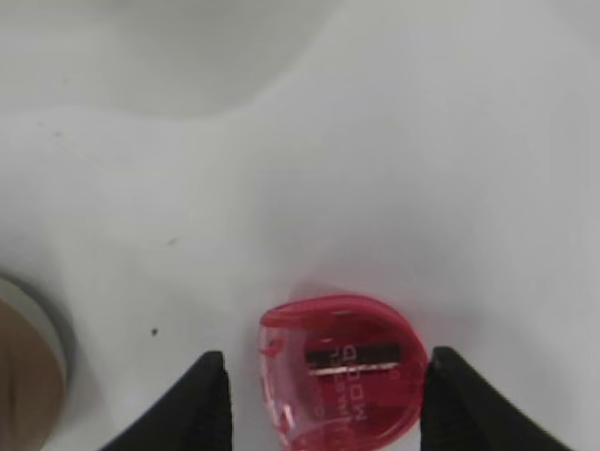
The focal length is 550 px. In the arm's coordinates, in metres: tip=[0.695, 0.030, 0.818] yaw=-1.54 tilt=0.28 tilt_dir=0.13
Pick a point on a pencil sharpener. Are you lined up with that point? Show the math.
Pencil sharpener: pixel (343, 373)
Going straight down, the gripper lands at: (323, 356)
Error right in the picture ≈ 0.005 m
Error up in the picture ≈ -0.004 m
Picture right, in the arm's axes = (cos(yaw), sin(yaw)) = (cos(-1.54), sin(-1.54)) = (0.031, -1.000)
Picture up, in the arm's axes = (-sin(yaw), cos(yaw)) = (1.000, 0.031)
Move = error right · picture right + error up · picture up = 0.005 · (0.031, -1.000) + (-0.004) · (1.000, 0.031) = (-0.004, -0.005) m
Goal = tip + move = (0.695, 0.030) + (-0.004, -0.005) = (0.691, 0.025) m
Length of the move = √((-0.004)² + (-0.005)²) = 0.006 m
Lined up (within 0.02 m)? 0.006 < 0.02, so yes
